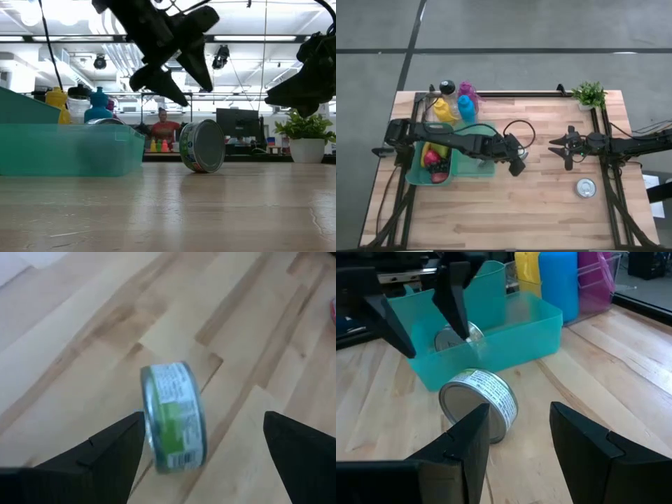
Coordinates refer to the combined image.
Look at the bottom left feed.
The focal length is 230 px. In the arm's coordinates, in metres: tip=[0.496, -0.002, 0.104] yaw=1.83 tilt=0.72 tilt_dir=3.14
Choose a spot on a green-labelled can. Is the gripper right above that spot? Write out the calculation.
Green-labelled can: at (172, 415)
Going straight down, the gripper lands at: (189, 429)
Offset right in the picture ≈ -0.011 m
Offset up in the picture ≈ 0.008 m
Picture right, in the arm's axes = (cos(yaw), sin(yaw)) = (cos(1.83), sin(1.83)) = (-0.256, 0.967)
Picture up, in the arm's axes = (-sin(yaw), cos(yaw)) = (-0.967, -0.256)
Move = offset right × picture right + offset up × picture up = -0.011 × (-0.256, 0.967) + 0.008 × (-0.967, -0.256) = (-0.005, -0.013) m
Target = tip + move = (0.496, -0.002) + (-0.005, -0.013) = (0.491, -0.015) m
Distance to move = √((-0.005)² + (-0.013)²) = 0.014 m
Lined up (within 0.02 m)? 0.014 < 0.02, so yes
